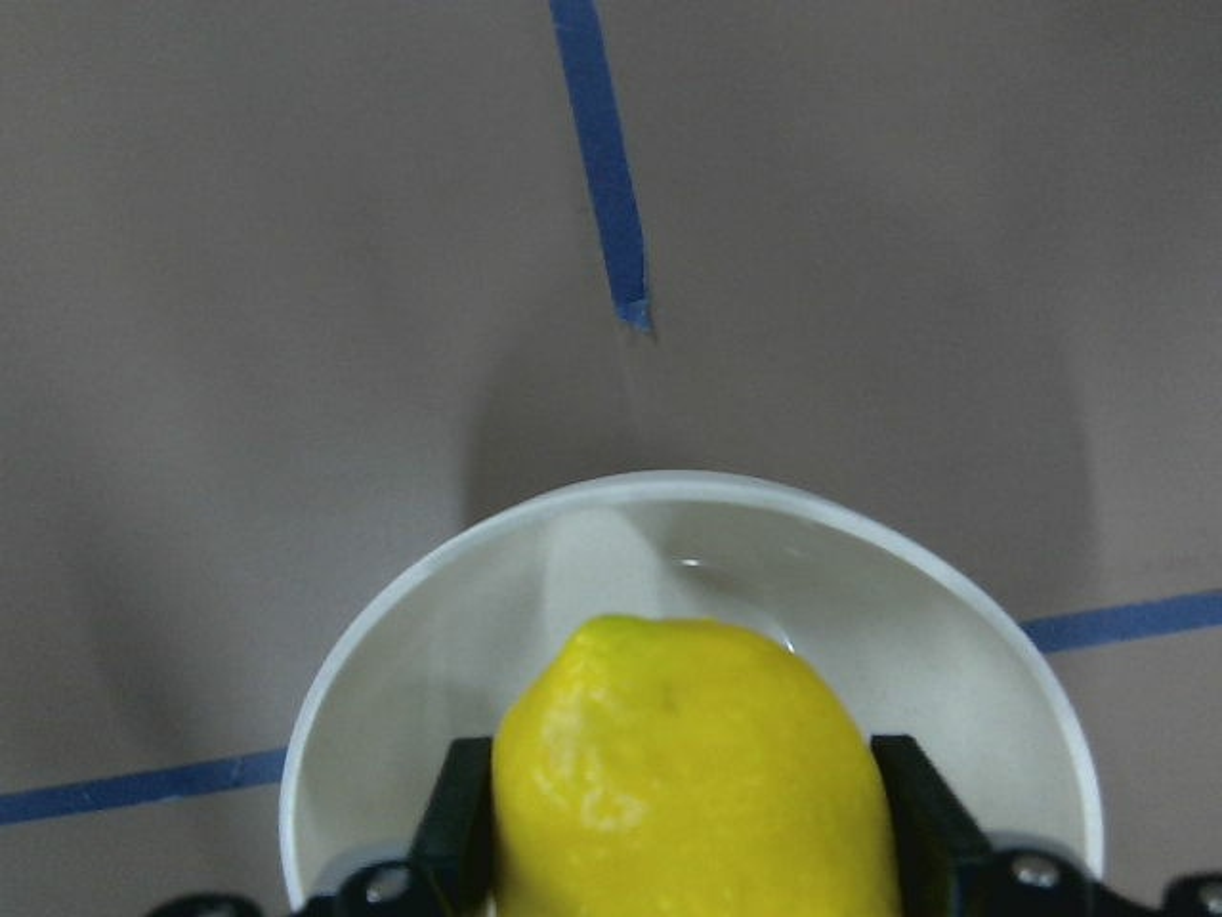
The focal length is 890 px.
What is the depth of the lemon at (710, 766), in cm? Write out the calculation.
True size ≈ 5.9 cm
Edges: (493, 766), (873, 766)
Apparent size = 873 − 493 = 380 px
Depth = focal length × true size ÷ apparent size = 890 × 5.9 ÷ 380 = 13.8 cm
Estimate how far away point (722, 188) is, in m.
0.199
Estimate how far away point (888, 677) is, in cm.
21.9
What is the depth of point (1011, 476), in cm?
21.1
